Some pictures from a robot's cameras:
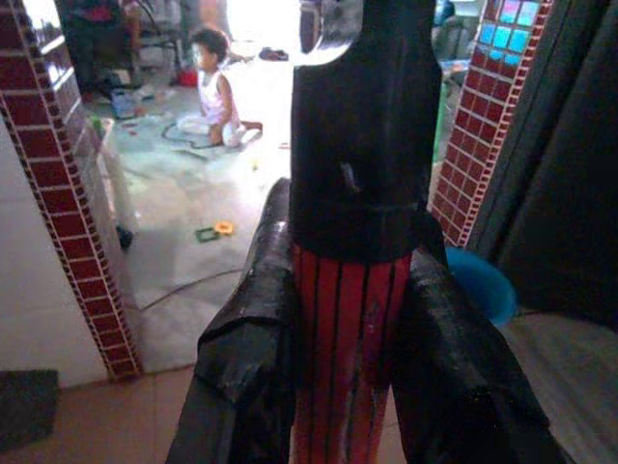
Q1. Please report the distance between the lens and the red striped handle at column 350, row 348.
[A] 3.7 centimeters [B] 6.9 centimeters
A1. B

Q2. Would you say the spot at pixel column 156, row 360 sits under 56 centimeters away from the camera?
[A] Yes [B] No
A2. B

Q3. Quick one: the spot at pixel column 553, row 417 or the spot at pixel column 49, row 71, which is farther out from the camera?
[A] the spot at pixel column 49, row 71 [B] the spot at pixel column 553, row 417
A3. B

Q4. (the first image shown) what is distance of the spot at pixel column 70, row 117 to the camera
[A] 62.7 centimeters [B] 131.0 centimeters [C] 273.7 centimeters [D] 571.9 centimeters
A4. A

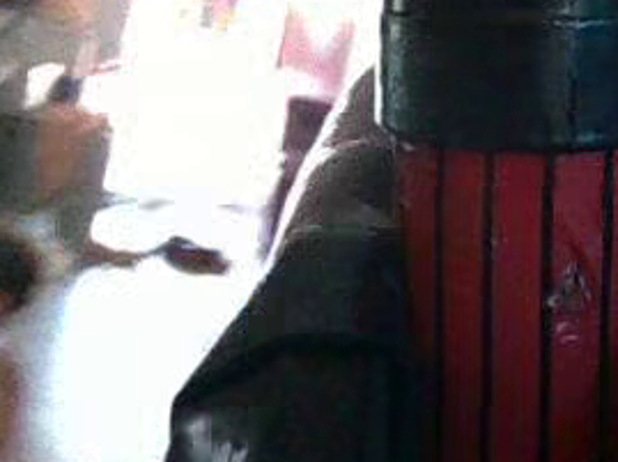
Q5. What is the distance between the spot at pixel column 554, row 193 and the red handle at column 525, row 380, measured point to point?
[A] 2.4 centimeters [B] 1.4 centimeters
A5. B

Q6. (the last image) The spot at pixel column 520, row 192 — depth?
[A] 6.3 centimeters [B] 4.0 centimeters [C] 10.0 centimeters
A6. A

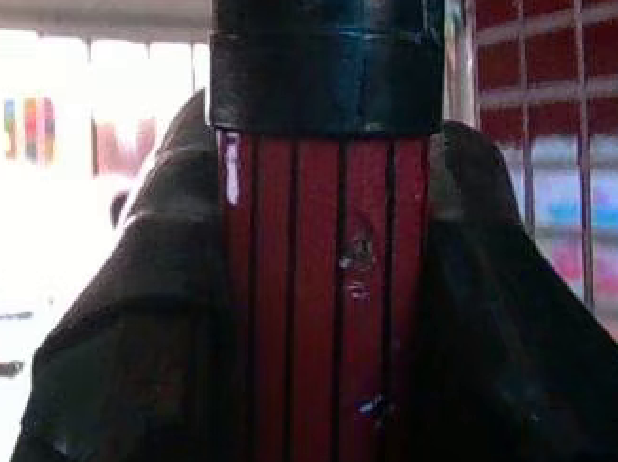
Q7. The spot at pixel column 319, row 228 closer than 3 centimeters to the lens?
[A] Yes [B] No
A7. B

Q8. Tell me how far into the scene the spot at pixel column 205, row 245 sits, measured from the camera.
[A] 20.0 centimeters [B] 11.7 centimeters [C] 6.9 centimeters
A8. C

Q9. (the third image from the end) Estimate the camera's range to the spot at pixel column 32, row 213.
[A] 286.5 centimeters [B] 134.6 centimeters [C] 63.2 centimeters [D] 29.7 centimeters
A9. C

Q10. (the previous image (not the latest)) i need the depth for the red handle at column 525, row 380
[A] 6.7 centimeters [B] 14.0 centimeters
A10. A

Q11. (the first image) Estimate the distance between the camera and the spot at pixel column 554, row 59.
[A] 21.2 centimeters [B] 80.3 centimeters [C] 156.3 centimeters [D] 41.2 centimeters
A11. B

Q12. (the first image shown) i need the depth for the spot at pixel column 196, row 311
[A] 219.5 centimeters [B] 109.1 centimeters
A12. B

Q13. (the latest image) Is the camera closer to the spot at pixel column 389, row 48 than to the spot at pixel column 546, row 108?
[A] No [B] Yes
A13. B

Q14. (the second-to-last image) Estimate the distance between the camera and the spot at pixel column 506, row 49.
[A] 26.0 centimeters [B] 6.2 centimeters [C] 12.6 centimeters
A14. B

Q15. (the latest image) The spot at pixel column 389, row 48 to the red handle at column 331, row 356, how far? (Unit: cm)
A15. 2.8 centimeters

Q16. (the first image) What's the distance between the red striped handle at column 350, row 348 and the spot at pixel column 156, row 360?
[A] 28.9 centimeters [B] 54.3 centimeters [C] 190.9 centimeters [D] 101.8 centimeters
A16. D

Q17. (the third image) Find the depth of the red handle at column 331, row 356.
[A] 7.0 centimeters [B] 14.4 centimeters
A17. A

